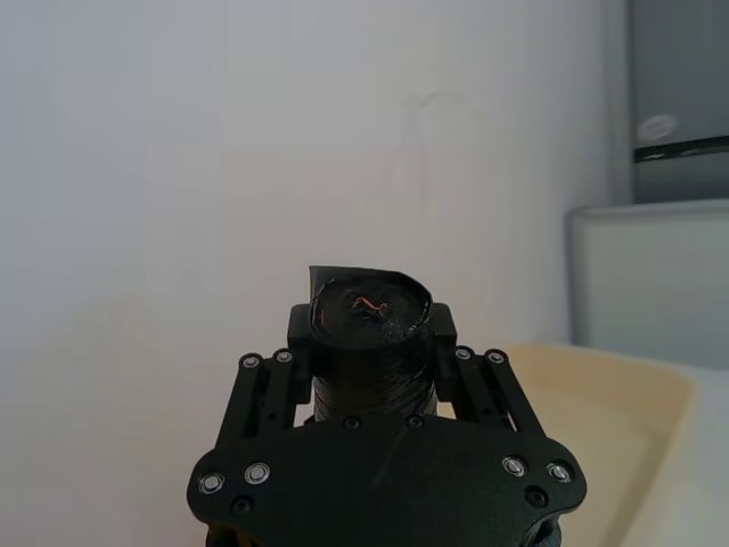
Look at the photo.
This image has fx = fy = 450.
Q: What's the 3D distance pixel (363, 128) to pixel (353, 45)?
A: 75 millimeters
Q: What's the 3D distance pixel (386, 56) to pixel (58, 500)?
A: 450 millimeters
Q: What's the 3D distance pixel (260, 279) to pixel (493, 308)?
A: 398 millimeters
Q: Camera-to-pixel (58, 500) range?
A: 302 millimeters
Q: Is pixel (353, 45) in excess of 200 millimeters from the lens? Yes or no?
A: yes
